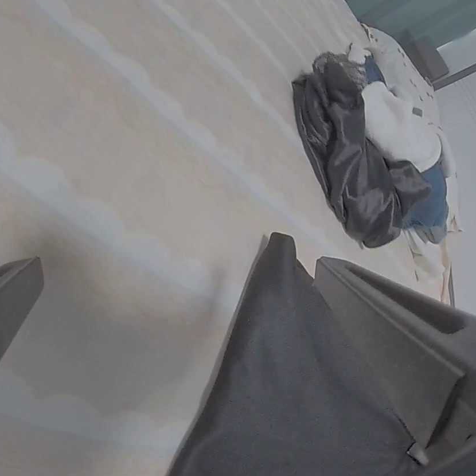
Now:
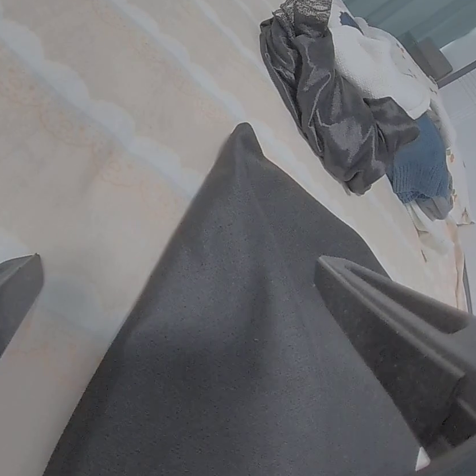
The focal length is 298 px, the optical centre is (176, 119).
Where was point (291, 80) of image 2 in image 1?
[322, 150]
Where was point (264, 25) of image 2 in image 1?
[296, 84]
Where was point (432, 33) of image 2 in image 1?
[430, 32]
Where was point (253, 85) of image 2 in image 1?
[293, 170]
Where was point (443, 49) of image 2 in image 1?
[439, 49]
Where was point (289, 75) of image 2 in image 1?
[321, 145]
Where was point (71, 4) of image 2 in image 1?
[136, 146]
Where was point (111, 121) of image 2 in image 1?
[194, 280]
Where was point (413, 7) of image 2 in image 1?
[413, 5]
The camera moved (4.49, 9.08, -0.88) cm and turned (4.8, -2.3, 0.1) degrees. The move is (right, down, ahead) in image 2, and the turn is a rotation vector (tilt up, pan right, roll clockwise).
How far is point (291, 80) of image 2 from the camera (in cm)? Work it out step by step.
Match in image 1: (322, 150)
Lens distortion: too large to triangulate
Depth by eye ≈ 26.8 cm
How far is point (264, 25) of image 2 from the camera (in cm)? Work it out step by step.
Match in image 1: (296, 84)
Lens distortion: too large to triangulate
Depth by eye ≈ 31.3 cm
